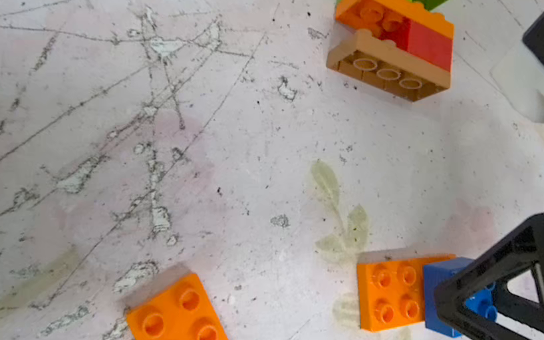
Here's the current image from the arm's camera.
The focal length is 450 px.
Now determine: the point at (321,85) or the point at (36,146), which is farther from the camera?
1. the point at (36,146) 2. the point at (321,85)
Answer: 2
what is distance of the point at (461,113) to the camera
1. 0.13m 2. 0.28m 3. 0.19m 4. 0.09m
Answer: 2
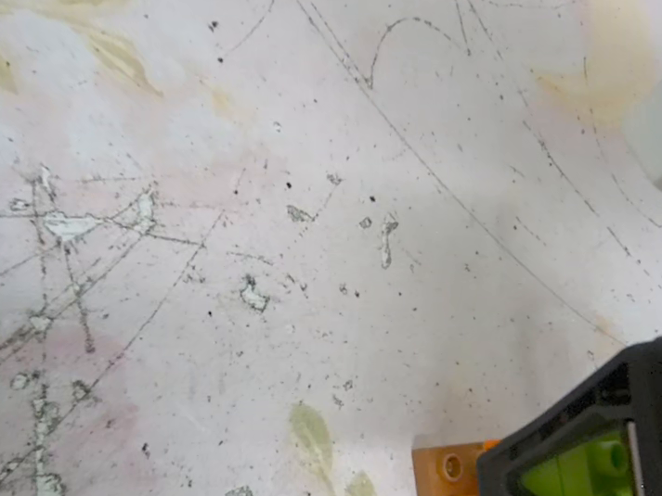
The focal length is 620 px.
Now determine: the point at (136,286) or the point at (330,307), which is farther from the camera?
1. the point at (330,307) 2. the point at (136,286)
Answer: 1
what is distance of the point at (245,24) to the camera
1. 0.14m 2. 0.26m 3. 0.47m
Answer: 2
